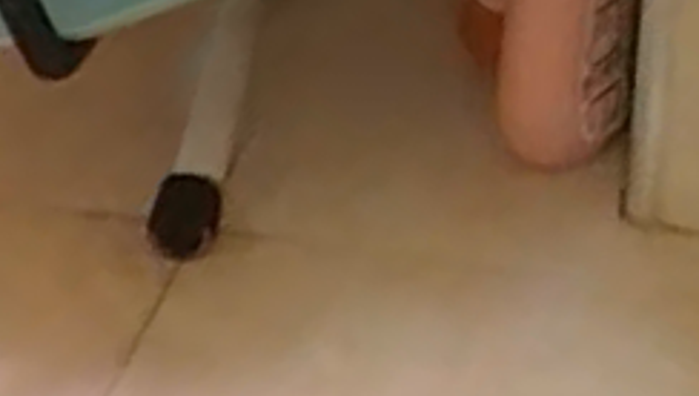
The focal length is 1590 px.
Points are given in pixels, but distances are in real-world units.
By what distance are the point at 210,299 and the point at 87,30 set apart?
151mm

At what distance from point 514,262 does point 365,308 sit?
0.076 metres

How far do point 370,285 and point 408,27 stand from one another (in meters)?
0.240

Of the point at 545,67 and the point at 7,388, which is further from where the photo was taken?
the point at 545,67

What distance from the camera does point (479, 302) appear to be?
0.737 metres

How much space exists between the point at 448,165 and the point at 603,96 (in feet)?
0.307

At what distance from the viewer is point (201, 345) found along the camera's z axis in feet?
2.371

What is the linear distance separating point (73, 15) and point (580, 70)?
0.851 feet

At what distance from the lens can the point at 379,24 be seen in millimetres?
960

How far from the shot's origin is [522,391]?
2.317ft

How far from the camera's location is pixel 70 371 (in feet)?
2.343

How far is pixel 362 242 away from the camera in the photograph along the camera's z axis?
0.775m

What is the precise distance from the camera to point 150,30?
0.803 meters

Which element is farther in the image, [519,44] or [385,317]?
[519,44]

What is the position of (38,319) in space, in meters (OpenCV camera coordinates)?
(-0.141, 0.055, 0.739)

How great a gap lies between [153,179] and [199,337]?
92mm

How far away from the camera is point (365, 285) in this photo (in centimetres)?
74.6

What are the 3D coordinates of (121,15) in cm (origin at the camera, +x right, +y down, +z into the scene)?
(-9.6, -7.7, 67.2)

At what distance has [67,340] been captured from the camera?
72.7 cm

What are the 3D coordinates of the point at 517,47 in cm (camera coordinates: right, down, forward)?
(8.7, -7.8, 82.2)
